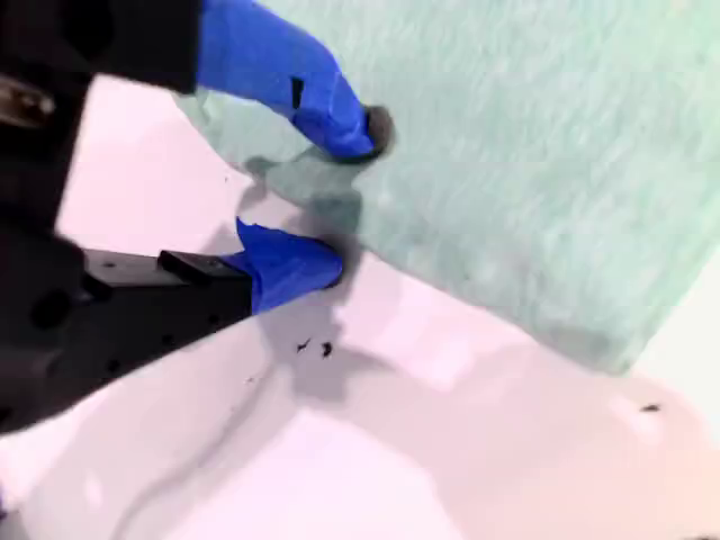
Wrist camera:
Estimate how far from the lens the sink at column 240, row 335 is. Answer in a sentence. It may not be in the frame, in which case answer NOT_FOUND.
NOT_FOUND

Locate the cloth with one point. It may not be in the frame, in which case answer NOT_FOUND.
column 540, row 169

Give the depth of the spot at column 521, row 442 relative to the camera. Answer in a sentence.
The image puts the spot at column 521, row 442 at a depth of 119 millimetres.

